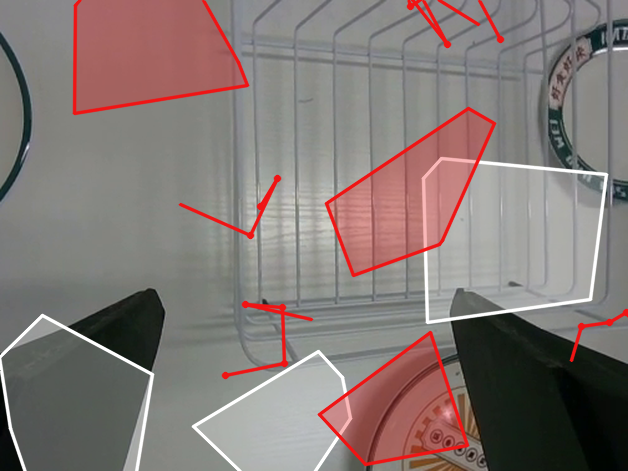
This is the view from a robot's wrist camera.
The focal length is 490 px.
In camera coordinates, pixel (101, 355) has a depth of 0.11 m.
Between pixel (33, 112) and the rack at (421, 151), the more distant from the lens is the rack at (421, 151).
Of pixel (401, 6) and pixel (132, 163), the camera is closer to pixel (132, 163).
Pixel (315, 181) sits 0.39 m from the camera.
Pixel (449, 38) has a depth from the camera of 0.43 m.
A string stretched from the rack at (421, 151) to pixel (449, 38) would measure 0.11 m.
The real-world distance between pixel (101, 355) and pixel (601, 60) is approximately 0.54 m.
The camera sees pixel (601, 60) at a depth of 0.48 m.
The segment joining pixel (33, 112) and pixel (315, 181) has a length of 0.20 m.
